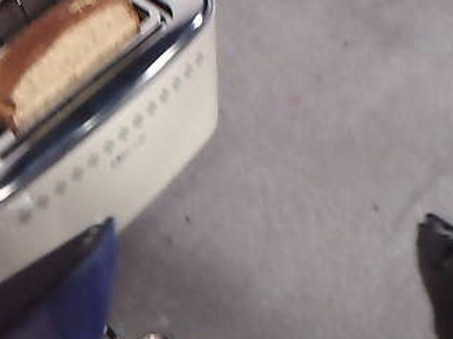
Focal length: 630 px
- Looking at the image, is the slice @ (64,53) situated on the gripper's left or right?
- Going by the photo, left.
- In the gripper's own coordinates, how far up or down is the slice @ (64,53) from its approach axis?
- Go 3.5 centimeters down.
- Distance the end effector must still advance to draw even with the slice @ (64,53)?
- Roughly 27.1 centimeters ahead of the tips.
